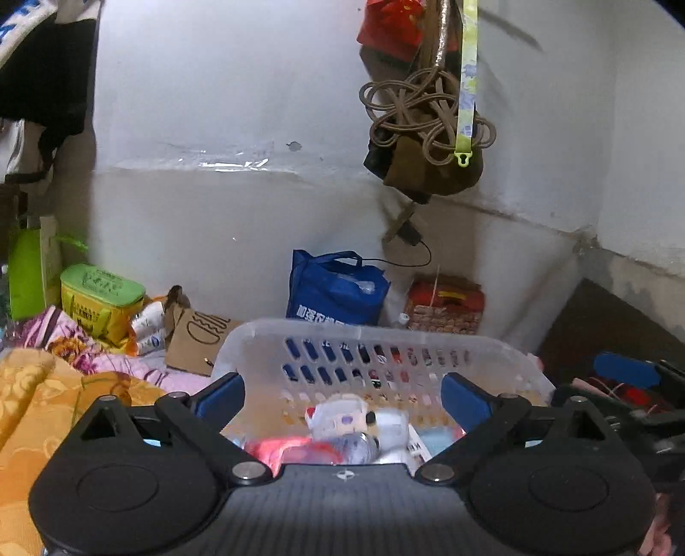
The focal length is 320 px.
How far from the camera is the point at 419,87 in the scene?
0.539 m

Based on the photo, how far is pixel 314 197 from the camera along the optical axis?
83.3cm

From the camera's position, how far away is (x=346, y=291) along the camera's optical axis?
797 mm

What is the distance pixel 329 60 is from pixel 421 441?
0.882 metres

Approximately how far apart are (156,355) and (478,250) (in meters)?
1.044

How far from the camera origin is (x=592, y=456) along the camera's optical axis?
2.08 inches

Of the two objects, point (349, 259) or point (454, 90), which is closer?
point (454, 90)

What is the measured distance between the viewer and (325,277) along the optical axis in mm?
808

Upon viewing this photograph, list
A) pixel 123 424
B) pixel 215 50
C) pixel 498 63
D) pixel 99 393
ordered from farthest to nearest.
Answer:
1. pixel 498 63
2. pixel 215 50
3. pixel 99 393
4. pixel 123 424

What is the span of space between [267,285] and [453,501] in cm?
90.1

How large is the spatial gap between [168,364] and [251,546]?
88.7 cm

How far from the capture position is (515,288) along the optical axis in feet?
3.416

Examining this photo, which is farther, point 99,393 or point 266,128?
point 266,128

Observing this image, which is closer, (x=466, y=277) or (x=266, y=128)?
(x=266, y=128)

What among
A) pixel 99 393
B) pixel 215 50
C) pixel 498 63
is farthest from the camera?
pixel 498 63

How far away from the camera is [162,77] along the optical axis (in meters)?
0.614

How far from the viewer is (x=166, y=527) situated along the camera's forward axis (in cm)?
3.8

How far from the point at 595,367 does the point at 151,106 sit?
5.265ft

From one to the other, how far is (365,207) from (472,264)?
40.4cm

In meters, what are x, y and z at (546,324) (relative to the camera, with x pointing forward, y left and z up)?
(1.136, -0.856, -0.092)

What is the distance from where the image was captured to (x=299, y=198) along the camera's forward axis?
82.7 cm

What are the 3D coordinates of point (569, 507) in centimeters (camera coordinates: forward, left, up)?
(4.0, -4.4, -4.0)

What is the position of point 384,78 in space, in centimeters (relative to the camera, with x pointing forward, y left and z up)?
(70.9, -11.9, 61.4)
